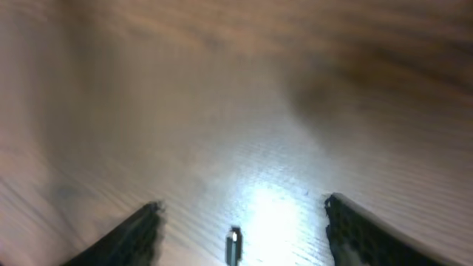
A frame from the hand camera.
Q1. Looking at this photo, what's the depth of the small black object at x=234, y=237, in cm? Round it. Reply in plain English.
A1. The small black object at x=234, y=237 lies at roughly 20 cm from the camera.

